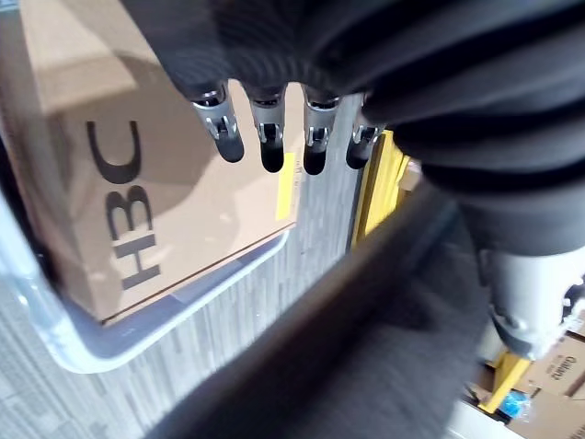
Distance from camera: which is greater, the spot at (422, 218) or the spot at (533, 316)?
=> the spot at (422, 218)
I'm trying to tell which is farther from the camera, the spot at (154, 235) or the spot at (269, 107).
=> the spot at (154, 235)
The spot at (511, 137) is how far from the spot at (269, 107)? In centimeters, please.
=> 9.5 cm
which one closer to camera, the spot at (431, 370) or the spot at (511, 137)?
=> the spot at (511, 137)
